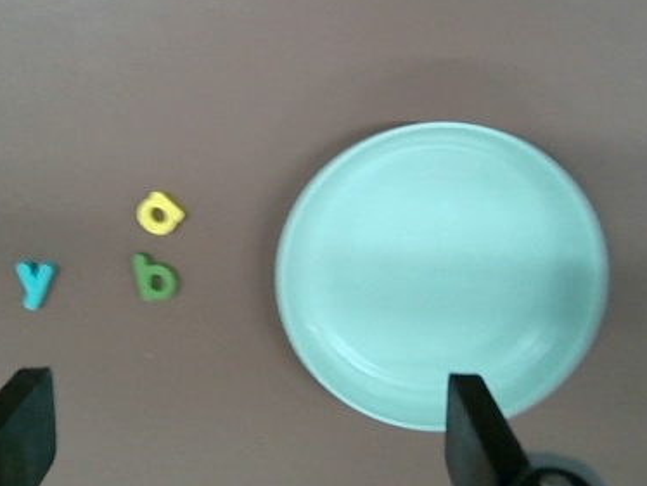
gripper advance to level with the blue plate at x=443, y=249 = 26 cm
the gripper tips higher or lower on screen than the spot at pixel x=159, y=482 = higher
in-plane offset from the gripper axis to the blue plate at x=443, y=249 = right: 10 cm, then down: 4 cm
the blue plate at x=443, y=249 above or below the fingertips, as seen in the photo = above
